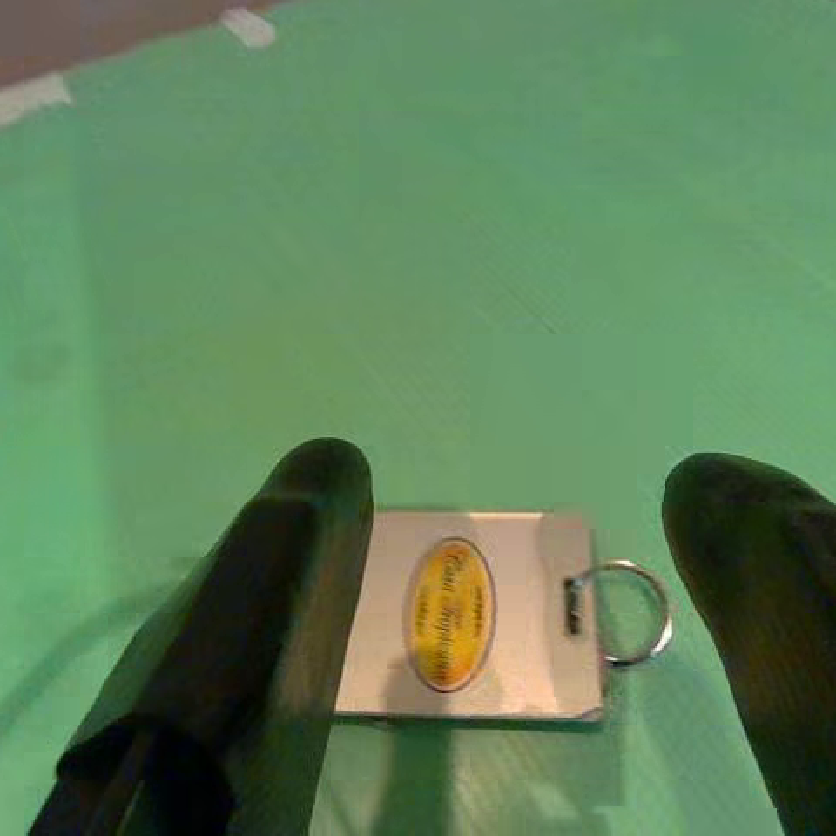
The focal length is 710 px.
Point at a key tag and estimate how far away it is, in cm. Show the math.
Location: (467, 613)
Opposite edges: (503, 717), (506, 512)
Apparent span = sqrt((506 - 503)^2 + (717 - 512)^2) = 205 px
Actual span ≈ 5.2 cm
Depth = focal length * actual span / apparent span = 710 * 5.2 / 205 = 18.0 cm
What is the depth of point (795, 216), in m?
0.254
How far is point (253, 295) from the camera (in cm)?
24.8
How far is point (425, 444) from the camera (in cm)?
20.9
